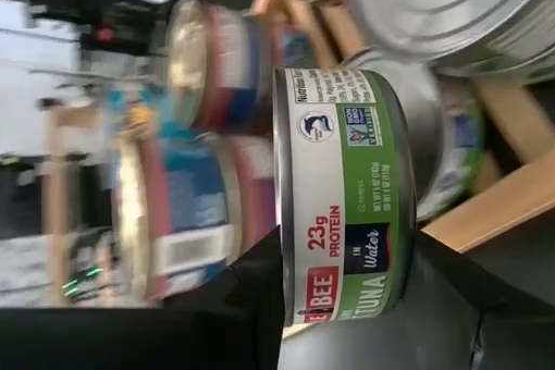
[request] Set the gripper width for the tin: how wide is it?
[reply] ~0.033m
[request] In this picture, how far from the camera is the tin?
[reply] ~0.083m
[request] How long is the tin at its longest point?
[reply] ~0.069m
